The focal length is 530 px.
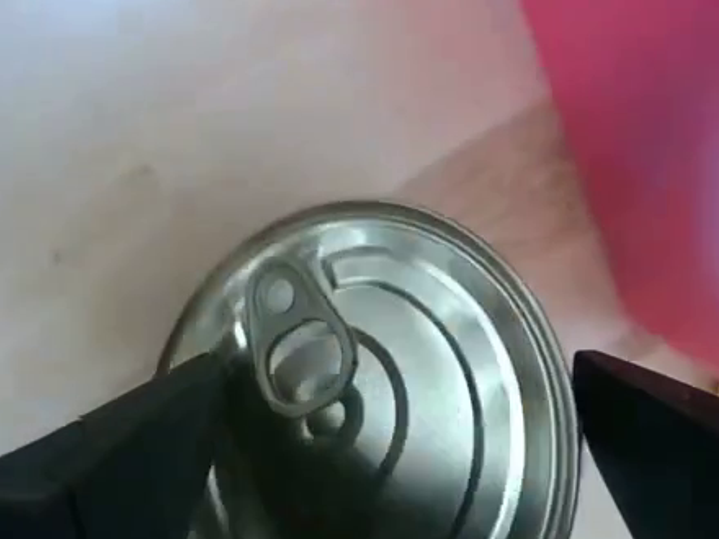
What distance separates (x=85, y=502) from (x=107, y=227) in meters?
0.074

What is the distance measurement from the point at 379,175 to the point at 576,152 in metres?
0.061

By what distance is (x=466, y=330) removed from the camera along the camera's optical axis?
0.109m

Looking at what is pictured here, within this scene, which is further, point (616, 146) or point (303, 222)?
point (616, 146)

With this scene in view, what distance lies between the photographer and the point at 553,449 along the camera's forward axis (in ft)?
0.339

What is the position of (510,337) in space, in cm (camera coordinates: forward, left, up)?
(10.8, -3.1, -1.4)

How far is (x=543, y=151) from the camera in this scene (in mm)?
150

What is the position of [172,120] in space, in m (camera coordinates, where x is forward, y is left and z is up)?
(0.118, 0.042, 0.033)

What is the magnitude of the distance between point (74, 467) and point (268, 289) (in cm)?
5.9

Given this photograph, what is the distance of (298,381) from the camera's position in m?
0.109

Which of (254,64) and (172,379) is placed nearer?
(172,379)

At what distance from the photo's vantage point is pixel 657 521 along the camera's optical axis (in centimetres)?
8.1

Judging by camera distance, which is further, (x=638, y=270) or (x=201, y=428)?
(x=638, y=270)

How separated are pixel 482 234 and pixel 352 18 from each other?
66 mm

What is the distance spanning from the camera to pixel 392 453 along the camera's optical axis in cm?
10.6

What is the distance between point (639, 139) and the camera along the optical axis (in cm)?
14.7

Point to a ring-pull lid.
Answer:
(378, 383)

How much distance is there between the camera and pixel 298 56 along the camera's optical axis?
0.123 m
